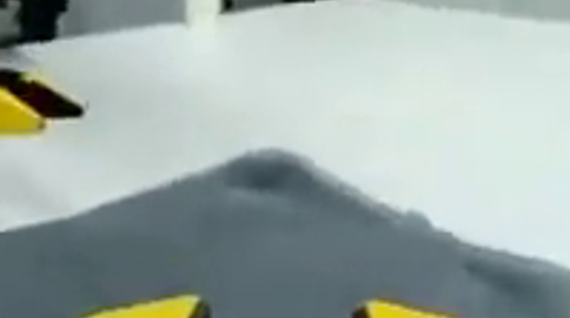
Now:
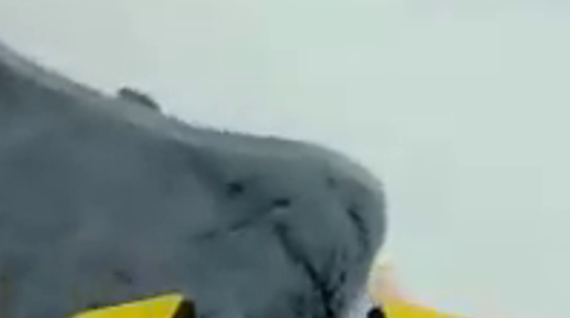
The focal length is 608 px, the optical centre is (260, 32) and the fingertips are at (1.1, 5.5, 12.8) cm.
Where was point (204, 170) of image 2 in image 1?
[477, 271]
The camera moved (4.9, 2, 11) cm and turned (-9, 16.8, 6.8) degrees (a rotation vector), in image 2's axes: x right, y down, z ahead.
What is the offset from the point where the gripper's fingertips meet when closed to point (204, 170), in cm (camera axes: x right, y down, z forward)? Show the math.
Same point in image 1: (477, 271)
Lens distortion: too large to triangulate
Depth by eye ≈ 16.0 cm
Right of the camera = (x − centre x) × depth ÷ focal length = (204 − 260) × 16.0 ÷ 608 = -1.5 cm
Down from the camera = (y − centre y) × depth ÷ focal length = (170 − 32) × 16.0 ÷ 608 = 3.6 cm
Offset = (right, down, depth) − fingertips = (-1.5, 3.6, 16.0) − (1.1, 5.5, 12.8) = (-2.6, -1.9, 3.2) cm
If I closed now, would that point be between the fingertips? no
